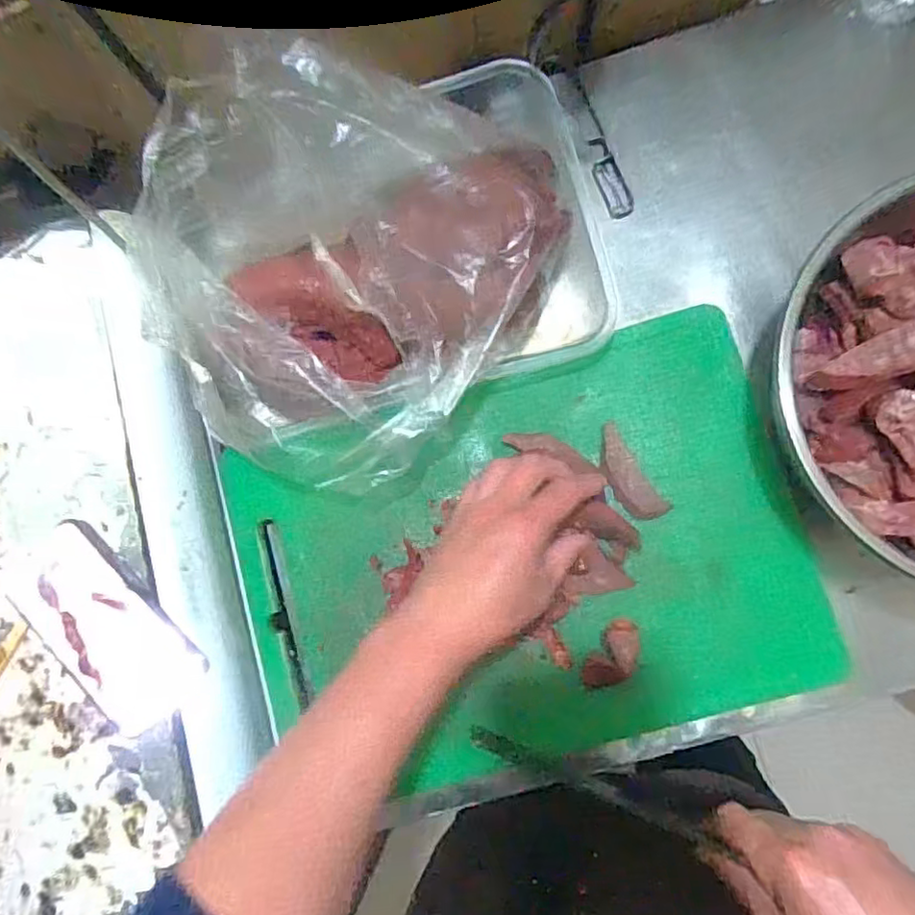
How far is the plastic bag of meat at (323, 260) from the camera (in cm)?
47.5
